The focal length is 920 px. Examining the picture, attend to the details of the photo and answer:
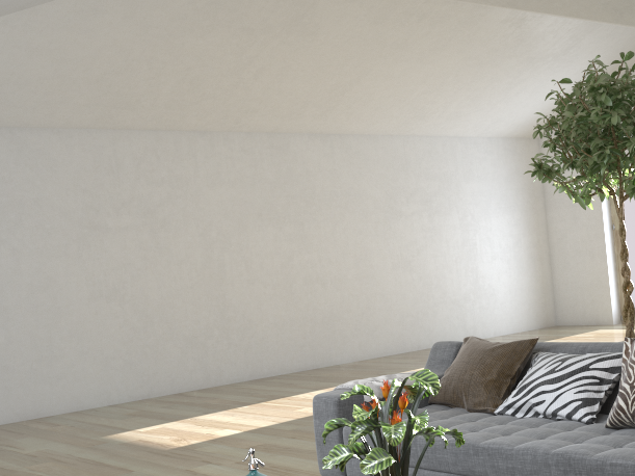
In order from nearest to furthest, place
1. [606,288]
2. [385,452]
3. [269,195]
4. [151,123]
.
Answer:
[385,452], [151,123], [269,195], [606,288]

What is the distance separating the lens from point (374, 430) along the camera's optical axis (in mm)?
2616

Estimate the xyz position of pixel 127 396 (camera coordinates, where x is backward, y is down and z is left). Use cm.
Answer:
(-932, 160, 192)

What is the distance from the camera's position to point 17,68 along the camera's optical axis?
8061 mm

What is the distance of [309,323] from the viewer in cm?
1075

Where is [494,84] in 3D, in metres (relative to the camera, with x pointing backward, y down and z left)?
(-11.36, -1.88, -2.18)

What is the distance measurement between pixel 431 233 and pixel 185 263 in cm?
366

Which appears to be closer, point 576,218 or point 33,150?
point 33,150

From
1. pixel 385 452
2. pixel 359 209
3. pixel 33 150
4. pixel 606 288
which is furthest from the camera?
pixel 606 288

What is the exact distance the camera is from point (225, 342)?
10.0 m

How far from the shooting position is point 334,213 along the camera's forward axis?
11.1 m

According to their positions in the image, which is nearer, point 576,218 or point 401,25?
point 401,25

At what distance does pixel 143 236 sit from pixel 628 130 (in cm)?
635

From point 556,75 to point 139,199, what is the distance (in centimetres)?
554

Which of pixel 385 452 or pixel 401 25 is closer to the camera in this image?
pixel 385 452

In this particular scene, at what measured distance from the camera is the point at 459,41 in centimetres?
1007

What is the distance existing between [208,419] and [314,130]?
444 cm

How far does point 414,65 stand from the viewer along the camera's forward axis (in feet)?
33.7

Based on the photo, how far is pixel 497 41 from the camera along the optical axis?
33.9 ft

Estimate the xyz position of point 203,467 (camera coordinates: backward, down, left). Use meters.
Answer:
(-5.63, 1.40, 0.70)

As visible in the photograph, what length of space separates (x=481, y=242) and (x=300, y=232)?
305 centimetres

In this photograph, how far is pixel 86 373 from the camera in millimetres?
9089

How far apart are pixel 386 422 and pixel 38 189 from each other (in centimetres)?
703
